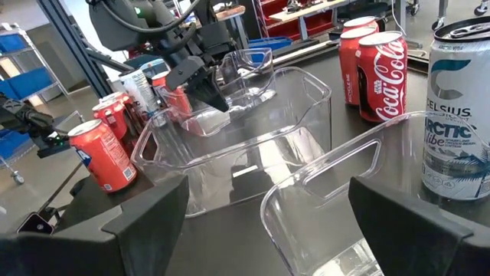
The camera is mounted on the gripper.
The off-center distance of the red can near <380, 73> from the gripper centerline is 17.5 centimetres to the right.
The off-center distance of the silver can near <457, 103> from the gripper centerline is 16.0 centimetres to the right.
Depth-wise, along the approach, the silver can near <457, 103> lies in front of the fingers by 9.6 centimetres.
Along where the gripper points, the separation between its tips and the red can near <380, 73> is 24.8 centimetres.
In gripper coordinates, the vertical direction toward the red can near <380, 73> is up.
